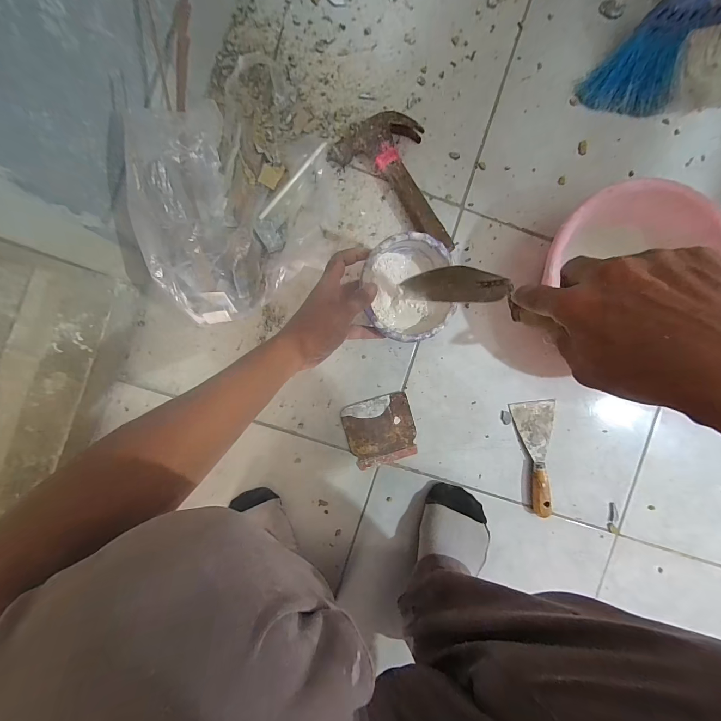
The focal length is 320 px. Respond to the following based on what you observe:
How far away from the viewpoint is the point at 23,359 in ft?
1.484

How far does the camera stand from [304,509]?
1.591ft

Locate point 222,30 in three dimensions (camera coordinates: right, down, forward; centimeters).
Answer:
(-19.4, -46.3, 45.1)

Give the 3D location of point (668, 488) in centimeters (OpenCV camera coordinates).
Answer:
(49.6, 20.6, 51.8)

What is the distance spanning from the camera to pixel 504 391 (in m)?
0.496

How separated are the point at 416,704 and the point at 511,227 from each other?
582 millimetres

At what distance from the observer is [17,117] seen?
25.3 centimetres

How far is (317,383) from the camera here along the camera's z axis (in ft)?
1.574

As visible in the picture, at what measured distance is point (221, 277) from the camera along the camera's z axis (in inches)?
16.10

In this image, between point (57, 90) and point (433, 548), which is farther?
point (433, 548)

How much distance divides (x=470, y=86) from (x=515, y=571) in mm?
735

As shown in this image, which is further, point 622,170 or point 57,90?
point 622,170

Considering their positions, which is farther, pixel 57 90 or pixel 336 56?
pixel 336 56

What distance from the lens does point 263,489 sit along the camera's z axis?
1.567 ft

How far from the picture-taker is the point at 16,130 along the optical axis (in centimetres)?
25.5

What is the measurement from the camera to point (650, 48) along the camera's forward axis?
46.1 centimetres

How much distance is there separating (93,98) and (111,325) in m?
0.248

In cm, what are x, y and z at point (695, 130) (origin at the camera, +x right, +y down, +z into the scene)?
(52.1, -35.7, 49.9)

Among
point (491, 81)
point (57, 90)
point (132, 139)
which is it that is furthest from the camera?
point (491, 81)

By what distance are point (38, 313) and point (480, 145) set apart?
69.1 centimetres

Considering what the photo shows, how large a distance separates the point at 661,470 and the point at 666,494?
4.1cm

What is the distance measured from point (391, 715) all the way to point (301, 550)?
0.738 feet

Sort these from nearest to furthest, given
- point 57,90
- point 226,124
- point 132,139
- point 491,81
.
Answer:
1. point 57,90
2. point 132,139
3. point 226,124
4. point 491,81
